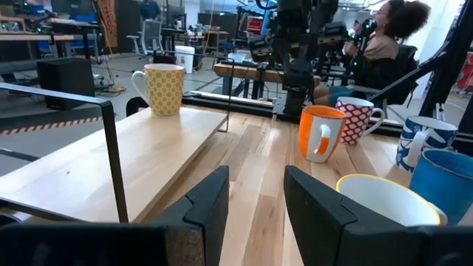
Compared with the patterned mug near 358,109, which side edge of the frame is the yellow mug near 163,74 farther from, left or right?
right
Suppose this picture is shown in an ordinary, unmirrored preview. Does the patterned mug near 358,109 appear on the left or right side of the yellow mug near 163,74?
right
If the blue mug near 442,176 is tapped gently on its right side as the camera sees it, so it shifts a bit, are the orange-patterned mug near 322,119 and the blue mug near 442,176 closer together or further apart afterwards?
closer together
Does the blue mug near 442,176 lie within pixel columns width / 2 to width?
yes
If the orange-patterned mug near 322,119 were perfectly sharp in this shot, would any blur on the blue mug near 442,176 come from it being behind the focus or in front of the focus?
in front of the focus
